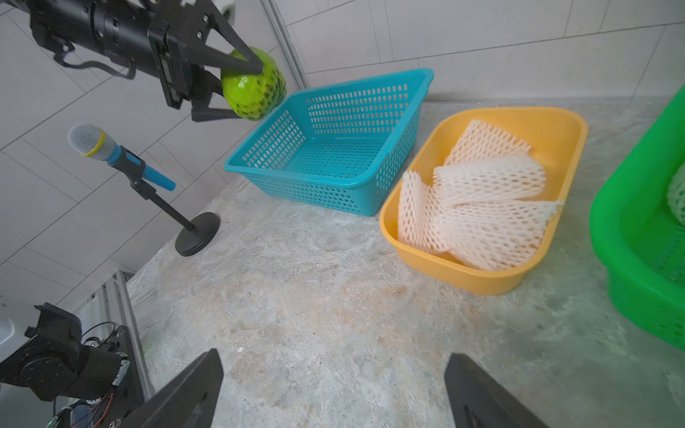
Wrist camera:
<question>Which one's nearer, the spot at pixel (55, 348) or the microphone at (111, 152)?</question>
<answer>The spot at pixel (55, 348).</answer>
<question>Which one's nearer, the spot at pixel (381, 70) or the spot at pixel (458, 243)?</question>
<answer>The spot at pixel (458, 243).</answer>
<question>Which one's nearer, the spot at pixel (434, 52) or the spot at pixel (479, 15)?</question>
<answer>The spot at pixel (479, 15).</answer>
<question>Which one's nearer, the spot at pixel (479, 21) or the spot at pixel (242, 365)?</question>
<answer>The spot at pixel (242, 365).</answer>
